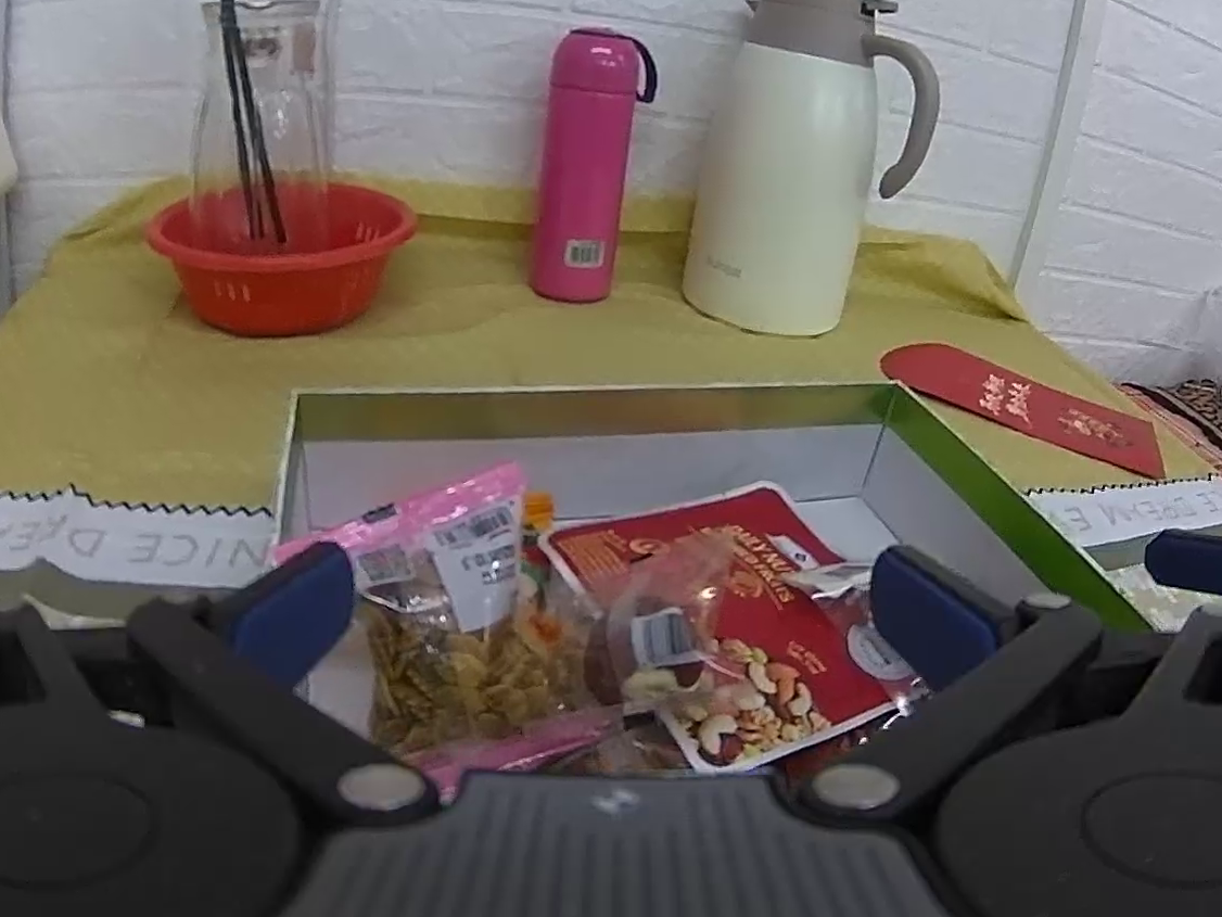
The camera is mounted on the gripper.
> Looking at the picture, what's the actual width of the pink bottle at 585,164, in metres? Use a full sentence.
The real-world width of the pink bottle at 585,164 is close to 0.062 m.
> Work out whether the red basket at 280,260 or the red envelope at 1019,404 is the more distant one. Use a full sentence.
Of the red basket at 280,260 and the red envelope at 1019,404, the one farther from the camera is the red envelope.
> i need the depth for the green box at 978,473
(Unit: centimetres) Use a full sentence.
From where the picture was taken, the green box at 978,473 is about 32.4 cm away.
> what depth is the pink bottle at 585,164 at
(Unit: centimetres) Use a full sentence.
In camera coordinates, the pink bottle at 585,164 has a depth of 56.6 cm.
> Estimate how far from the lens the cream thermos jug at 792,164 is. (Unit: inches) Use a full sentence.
The cream thermos jug at 792,164 appears at a camera distance of 21.9 in.
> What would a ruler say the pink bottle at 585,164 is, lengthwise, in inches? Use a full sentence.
The real-world length of the pink bottle at 585,164 comes to approximately 7.9 in.
